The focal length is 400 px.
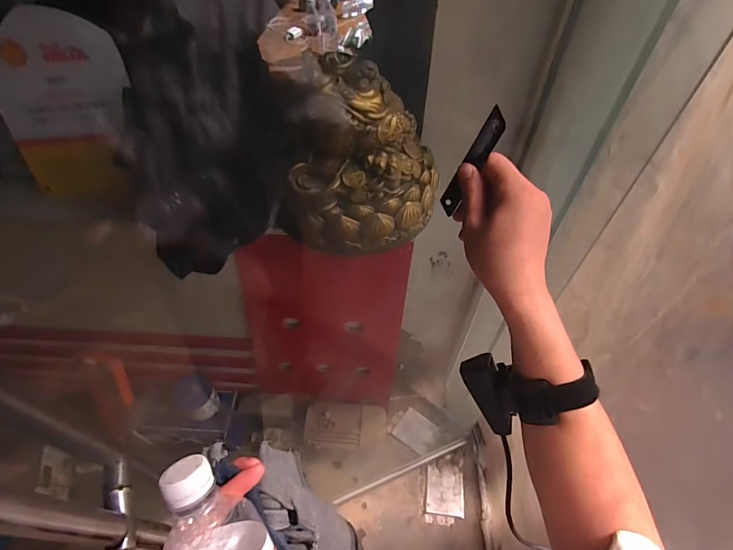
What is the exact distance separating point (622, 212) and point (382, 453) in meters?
1.199

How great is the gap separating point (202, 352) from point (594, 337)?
1034 millimetres

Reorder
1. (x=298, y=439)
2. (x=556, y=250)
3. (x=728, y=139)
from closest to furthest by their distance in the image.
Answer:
(x=728, y=139) < (x=556, y=250) < (x=298, y=439)

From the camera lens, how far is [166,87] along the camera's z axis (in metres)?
0.539

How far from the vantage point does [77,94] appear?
74.1cm

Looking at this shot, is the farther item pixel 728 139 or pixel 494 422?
pixel 728 139

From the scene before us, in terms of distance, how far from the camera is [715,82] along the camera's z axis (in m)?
0.506

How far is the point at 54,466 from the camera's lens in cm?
133.0

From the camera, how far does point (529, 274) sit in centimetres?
31.2

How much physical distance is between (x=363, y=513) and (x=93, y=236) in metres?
1.664

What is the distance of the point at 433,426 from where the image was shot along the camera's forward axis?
1.538 metres

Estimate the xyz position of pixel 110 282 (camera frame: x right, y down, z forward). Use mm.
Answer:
(-1289, 40, 1998)

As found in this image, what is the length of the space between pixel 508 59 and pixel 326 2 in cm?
126.3

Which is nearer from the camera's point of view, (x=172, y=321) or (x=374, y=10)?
(x=374, y=10)

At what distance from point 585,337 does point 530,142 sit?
41.0 centimetres

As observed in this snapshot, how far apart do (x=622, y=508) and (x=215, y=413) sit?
4.203 feet

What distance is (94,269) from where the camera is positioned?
1.935 m

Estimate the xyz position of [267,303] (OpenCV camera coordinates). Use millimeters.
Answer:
(-402, 114, 1601)

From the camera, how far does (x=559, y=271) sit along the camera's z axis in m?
0.873

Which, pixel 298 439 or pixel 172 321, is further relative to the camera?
pixel 172 321

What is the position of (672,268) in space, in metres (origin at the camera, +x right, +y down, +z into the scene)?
(0.403, -0.009, 0.522)

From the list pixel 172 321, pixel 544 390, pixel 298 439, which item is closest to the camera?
pixel 544 390

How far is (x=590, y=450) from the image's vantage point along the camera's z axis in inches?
11.81
